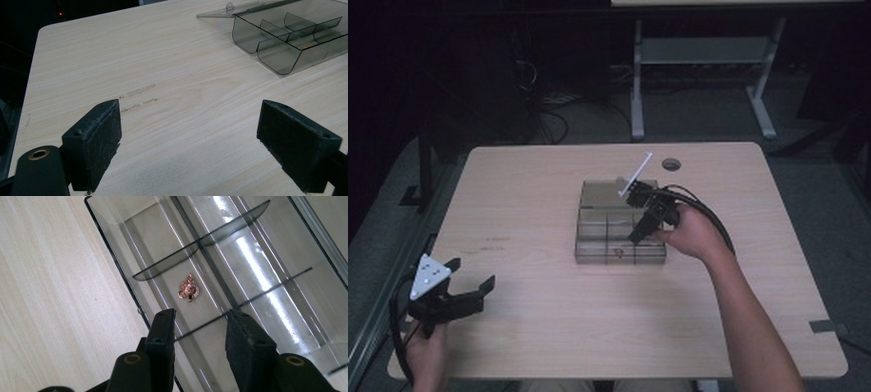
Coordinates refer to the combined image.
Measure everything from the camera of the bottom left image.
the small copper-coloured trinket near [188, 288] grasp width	18 mm
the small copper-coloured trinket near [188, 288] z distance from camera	180 mm
